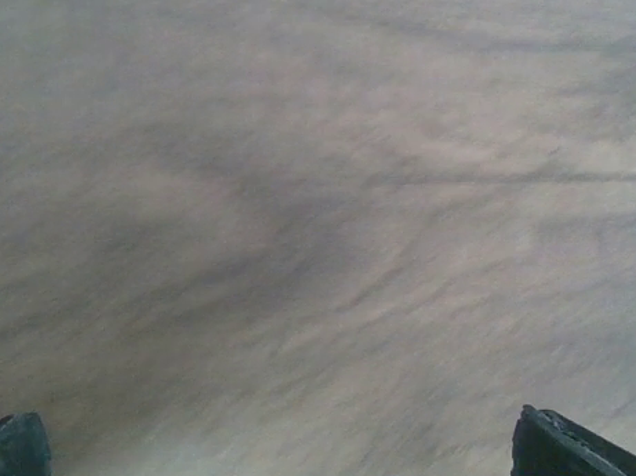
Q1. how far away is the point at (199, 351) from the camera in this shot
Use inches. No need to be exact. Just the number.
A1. 4

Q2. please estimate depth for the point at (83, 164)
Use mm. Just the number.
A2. 101

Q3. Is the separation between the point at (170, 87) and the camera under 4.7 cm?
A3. No

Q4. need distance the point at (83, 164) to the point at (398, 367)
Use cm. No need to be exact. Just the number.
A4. 9

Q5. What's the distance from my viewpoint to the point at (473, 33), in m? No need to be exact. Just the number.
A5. 0.16

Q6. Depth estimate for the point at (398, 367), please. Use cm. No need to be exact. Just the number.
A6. 13

